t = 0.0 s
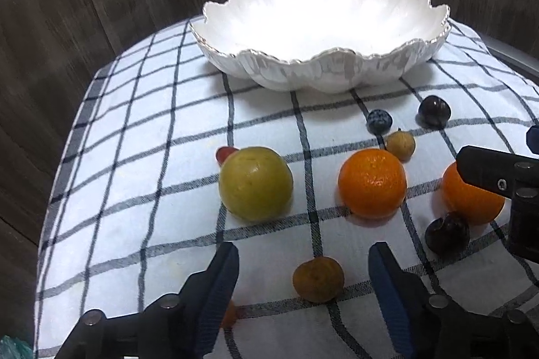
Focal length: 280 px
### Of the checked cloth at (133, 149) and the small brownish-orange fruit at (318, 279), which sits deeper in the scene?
the checked cloth

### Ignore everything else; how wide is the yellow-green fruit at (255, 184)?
0.046 m

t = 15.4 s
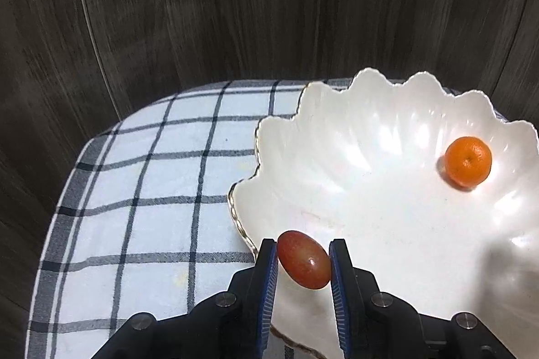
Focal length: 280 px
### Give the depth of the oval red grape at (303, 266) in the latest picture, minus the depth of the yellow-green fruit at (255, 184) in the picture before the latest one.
-0.053 m

